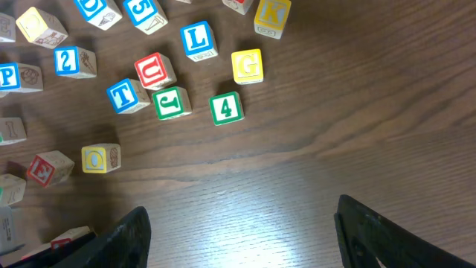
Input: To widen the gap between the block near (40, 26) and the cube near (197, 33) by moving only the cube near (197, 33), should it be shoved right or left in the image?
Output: right
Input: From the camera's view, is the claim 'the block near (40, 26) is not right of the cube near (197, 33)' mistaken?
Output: no
